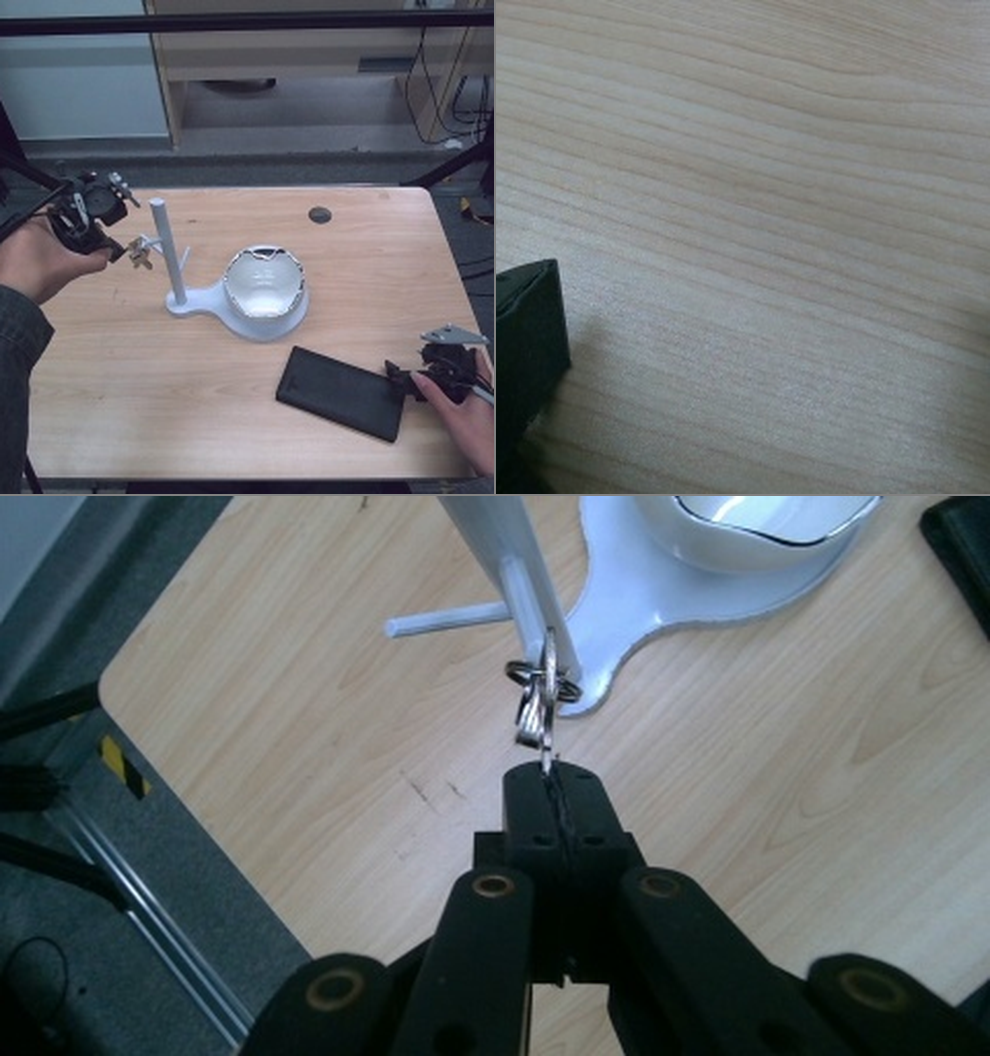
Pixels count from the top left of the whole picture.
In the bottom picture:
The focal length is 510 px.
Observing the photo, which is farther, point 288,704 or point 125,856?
point 125,856

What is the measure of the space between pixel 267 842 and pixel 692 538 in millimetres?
352

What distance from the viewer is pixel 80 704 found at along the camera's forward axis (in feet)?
3.66

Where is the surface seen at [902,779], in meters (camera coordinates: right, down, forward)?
(0.236, 0.002, 0.291)

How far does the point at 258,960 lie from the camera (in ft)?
3.62

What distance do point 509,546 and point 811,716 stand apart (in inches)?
9.83

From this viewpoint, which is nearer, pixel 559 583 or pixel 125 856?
pixel 559 583

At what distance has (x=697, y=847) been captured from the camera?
12.48 inches

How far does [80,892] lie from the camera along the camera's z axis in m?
1.23

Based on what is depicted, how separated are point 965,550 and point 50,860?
1.50 metres

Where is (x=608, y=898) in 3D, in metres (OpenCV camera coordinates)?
(0.018, 0.019, 0.079)

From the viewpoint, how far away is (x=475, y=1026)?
49 mm

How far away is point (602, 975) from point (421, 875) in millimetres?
290

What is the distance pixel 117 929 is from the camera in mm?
1199

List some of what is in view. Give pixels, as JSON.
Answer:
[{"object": "key ring", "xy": [542, 683]}]

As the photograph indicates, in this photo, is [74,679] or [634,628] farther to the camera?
[74,679]

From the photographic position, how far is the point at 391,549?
373mm

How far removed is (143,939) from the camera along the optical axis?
1179 mm
